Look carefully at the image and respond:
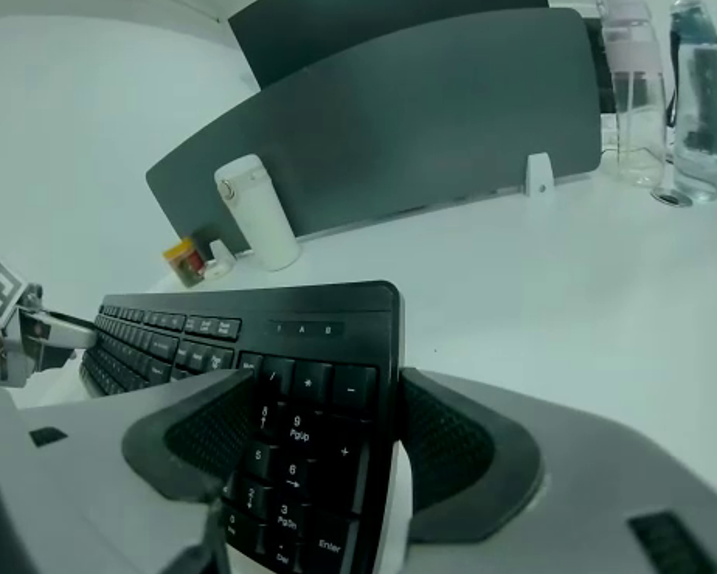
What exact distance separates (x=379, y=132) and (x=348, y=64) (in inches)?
3.91

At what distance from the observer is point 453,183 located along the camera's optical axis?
1.026ft

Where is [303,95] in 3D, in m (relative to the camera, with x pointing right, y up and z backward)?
(-0.068, 0.257, -0.248)

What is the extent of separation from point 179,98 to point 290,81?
6.015ft

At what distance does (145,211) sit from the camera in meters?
0.901

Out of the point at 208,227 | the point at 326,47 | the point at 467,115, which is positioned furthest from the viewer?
the point at 208,227

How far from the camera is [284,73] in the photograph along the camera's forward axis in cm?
32.4

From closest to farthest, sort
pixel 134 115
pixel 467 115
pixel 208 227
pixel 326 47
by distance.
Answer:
pixel 467 115 < pixel 326 47 < pixel 208 227 < pixel 134 115

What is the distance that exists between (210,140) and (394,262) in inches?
13.94

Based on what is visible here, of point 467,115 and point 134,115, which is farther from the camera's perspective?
point 134,115

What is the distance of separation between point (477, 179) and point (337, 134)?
209mm

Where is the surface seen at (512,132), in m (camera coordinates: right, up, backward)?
(0.216, 0.198, -0.253)

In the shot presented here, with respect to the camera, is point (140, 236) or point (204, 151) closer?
point (204, 151)

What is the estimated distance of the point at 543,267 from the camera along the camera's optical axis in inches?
7.70

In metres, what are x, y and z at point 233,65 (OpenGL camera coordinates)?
(-1.325, 2.444, -1.692)

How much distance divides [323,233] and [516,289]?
323 millimetres

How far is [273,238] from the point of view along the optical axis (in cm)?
32.7

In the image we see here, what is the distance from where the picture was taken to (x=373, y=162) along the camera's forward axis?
304mm

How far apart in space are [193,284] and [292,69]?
0.478 metres

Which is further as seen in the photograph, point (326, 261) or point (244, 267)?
point (244, 267)

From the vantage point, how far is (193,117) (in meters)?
1.219

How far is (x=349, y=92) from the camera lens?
24.3 centimetres

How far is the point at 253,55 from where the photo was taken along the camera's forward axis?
29.4 cm
